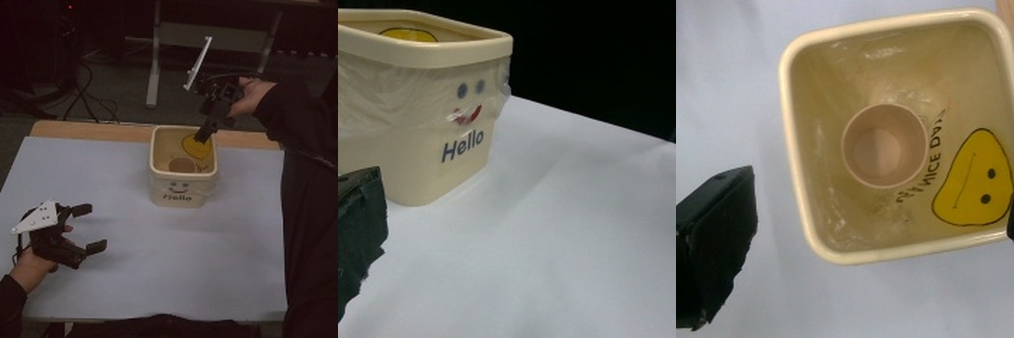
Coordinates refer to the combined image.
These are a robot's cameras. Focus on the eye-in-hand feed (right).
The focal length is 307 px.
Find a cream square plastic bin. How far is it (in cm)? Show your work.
Location: (892, 42)
Endpoints: (888, 19), (926, 254)
Size in the image = sqrt((926 - 888)^2 + (254 - 19)^2) = 238 px
Real size ≈ 15.7 cm
Distance = focal length * real size / size in the image = 307 * 15.7 / 238 = 20.3 cm
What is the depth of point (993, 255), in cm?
35.8
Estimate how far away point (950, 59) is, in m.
0.256
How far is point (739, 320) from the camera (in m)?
0.352
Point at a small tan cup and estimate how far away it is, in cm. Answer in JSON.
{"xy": [885, 145], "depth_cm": 33.9}
